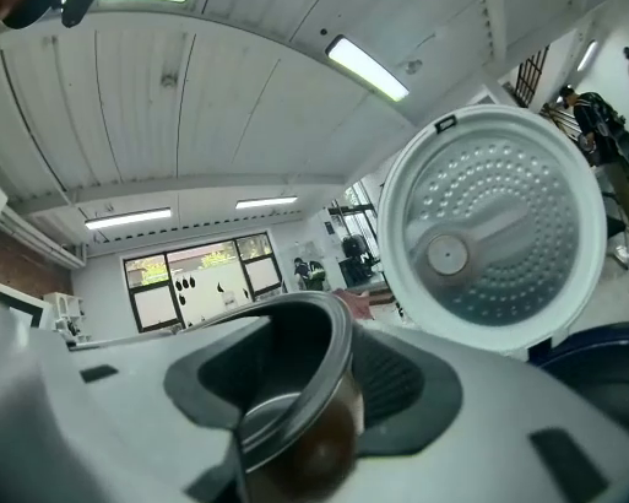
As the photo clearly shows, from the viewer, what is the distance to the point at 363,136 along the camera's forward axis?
2.668 m

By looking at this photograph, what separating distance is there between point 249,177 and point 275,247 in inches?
89.37

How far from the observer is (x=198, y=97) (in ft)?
3.705

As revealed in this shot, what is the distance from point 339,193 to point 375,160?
1.235m

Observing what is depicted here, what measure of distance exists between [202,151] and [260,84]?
41.29 inches

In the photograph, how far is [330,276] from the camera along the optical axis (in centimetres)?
484.1

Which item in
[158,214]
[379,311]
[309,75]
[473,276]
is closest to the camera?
[473,276]

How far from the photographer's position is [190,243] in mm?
3664

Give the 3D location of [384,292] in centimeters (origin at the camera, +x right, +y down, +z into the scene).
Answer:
(140.0, 84.3, 359.9)

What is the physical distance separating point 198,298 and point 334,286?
3.248m

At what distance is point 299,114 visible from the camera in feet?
5.941

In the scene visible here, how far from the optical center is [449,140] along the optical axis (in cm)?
15.3

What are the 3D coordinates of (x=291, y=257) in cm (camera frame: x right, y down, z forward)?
(-56.9, 13.8, 448.7)

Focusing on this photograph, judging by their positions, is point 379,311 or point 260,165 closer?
point 260,165

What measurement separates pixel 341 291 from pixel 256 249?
123.81 inches

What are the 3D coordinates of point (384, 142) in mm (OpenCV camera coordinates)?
(1350, -2050, 3052)

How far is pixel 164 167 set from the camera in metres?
1.723

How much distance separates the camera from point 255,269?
451.0 cm

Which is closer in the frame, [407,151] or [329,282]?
[407,151]

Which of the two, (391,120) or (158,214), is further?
(391,120)

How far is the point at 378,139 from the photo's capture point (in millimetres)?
2856

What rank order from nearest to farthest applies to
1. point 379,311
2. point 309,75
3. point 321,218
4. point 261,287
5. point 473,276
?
1. point 473,276
2. point 309,75
3. point 379,311
4. point 261,287
5. point 321,218

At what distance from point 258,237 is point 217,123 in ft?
11.101
